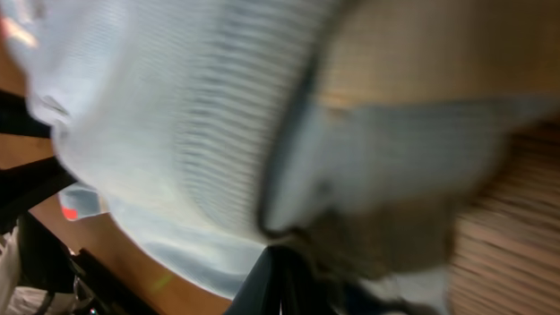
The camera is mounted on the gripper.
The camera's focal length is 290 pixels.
Report the depth value at the surface at column 130, row 275. (in inches) Round it. -> 13 inches
how far is it the surface at column 418, row 112 to the surface at column 51, row 160
(in inches) Round it. -> 7 inches
the surface at column 419, row 253 further from lens than the surface at column 525, row 206 -> yes
How far away from the viewer does the surface at column 51, row 160 sit? (in inches) Round it. -> 6 inches
Tell me the distance from the viewpoint to the surface at column 418, row 112. (in inches) Round it. -> 3 inches
